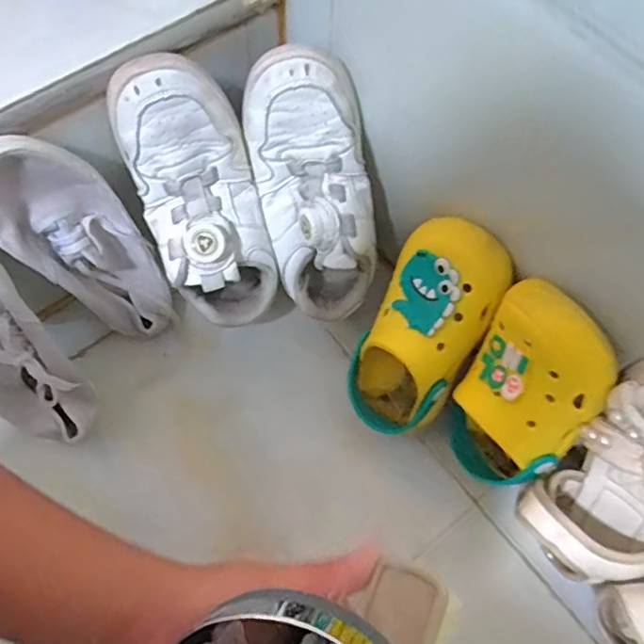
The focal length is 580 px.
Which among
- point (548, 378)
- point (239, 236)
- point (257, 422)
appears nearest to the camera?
point (548, 378)

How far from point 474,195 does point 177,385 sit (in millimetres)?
273

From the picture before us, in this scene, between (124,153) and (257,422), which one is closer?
(124,153)

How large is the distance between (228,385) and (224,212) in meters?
0.147

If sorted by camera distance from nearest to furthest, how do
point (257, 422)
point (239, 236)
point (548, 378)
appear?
1. point (548, 378)
2. point (239, 236)
3. point (257, 422)

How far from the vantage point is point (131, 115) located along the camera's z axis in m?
0.363

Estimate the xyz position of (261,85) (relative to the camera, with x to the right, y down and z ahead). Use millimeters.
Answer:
(-40, -155, 377)

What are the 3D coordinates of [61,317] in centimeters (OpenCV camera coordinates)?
(-22.6, -0.4, 50.0)

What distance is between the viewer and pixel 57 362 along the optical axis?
1.373ft

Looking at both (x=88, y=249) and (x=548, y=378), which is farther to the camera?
(x=88, y=249)

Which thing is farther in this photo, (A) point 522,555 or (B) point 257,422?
(B) point 257,422

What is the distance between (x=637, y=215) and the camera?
306 millimetres

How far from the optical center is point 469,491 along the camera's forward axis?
0.456m

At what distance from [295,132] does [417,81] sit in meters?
0.086

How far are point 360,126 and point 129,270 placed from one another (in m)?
0.210

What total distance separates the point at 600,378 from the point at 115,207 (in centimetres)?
33.8

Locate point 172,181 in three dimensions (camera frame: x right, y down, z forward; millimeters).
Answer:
(-101, -95, 388)

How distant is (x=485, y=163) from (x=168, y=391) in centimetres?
29.7

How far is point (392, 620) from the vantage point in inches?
10.10

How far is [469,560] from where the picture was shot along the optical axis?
44.4cm

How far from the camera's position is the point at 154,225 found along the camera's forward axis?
415 millimetres

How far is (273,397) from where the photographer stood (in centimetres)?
48.8

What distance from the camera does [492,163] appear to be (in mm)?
364
